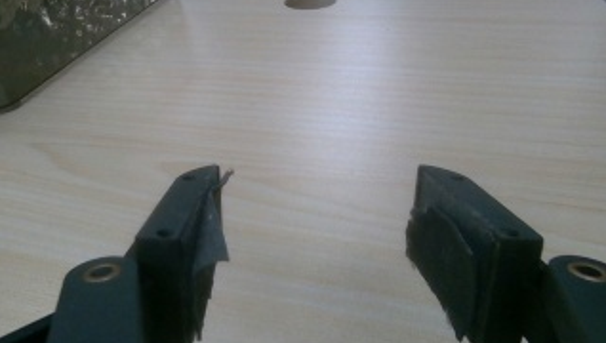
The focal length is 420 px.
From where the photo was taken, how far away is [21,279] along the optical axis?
15.8 cm

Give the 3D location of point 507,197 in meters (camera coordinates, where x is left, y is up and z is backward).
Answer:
(-0.088, -0.011, -0.184)

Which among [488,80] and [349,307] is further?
[488,80]

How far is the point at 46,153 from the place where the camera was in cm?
22.2

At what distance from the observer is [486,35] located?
31.1cm

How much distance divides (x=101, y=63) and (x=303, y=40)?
0.157m

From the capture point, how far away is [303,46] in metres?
0.314

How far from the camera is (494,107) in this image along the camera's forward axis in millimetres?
238

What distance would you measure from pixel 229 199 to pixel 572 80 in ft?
0.711

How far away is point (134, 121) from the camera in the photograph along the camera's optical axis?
0.799 ft

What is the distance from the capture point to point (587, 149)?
0.207 metres

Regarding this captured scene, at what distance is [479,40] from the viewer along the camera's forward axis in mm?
304

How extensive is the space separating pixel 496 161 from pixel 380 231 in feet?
0.245

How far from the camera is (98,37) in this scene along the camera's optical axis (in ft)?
1.083

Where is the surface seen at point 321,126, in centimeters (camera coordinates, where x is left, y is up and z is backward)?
(-1.0, 2.5, -23.0)

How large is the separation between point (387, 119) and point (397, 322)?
0.124 meters

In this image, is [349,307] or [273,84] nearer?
[349,307]

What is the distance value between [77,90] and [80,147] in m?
0.075

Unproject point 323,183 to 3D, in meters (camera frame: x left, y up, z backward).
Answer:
(-0.009, -0.006, -0.195)

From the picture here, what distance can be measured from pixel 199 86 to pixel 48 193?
116 mm

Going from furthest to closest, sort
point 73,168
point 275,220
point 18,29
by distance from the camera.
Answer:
point 18,29 > point 73,168 > point 275,220

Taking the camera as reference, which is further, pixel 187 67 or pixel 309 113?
pixel 187 67

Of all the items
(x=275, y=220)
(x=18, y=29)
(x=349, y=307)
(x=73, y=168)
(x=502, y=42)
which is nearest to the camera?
(x=349, y=307)
